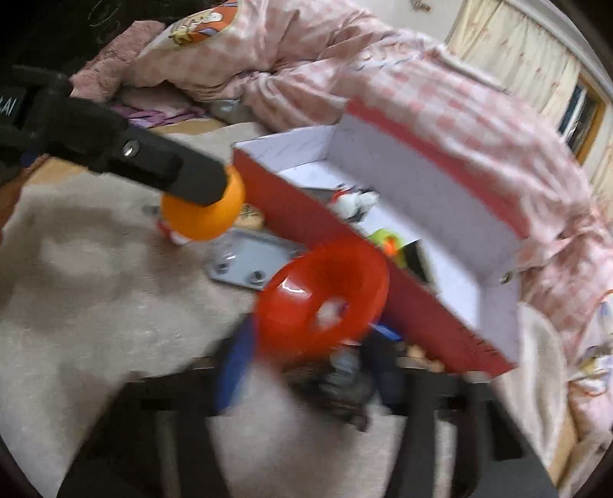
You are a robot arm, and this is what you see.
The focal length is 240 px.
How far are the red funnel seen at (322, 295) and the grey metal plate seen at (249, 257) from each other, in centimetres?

~6.2 centimetres

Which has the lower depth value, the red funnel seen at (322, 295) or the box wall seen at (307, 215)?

It's the red funnel.

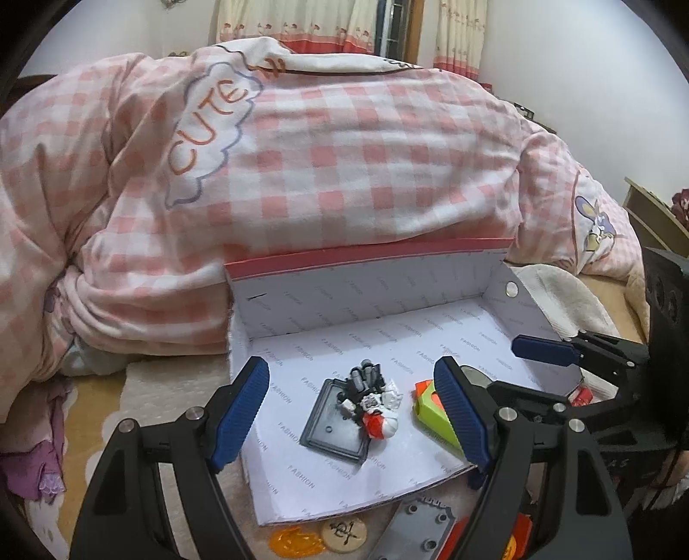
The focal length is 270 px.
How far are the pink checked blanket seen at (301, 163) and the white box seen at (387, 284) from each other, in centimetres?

~12.6 centimetres

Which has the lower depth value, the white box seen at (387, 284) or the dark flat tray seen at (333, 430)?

It's the dark flat tray.

